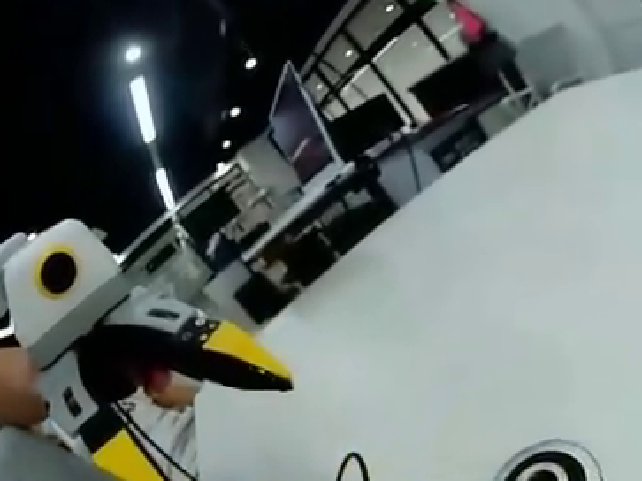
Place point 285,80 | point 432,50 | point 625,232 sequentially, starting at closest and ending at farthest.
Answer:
point 625,232, point 285,80, point 432,50

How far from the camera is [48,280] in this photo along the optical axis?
0.165 meters

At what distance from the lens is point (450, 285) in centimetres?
29.1

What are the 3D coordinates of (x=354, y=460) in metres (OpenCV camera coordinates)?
(0.017, 0.122, 0.182)

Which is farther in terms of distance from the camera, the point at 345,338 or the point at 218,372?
the point at 345,338

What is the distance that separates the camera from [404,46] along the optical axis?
308.2 cm

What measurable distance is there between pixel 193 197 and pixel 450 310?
4.484 metres

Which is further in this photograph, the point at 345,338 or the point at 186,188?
the point at 186,188

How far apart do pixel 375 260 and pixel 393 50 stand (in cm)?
335.3

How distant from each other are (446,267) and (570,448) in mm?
242

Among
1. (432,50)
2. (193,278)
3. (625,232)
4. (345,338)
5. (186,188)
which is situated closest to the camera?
(625,232)

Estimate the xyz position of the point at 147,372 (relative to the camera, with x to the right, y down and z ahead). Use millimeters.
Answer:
(-111, 76, 207)

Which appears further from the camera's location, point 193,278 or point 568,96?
point 193,278

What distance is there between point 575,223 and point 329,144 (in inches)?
17.79

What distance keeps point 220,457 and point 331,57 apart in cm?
418.7

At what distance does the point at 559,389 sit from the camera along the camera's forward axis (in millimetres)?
134

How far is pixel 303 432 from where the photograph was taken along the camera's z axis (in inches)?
9.44

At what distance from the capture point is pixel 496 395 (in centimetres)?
15.8

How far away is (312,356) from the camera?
344mm

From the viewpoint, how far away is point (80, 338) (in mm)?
184

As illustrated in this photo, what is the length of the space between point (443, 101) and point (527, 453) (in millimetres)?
2951

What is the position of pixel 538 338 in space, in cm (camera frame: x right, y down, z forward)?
(11.7, 4.9, 17.2)

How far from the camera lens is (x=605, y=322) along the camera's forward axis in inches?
5.76
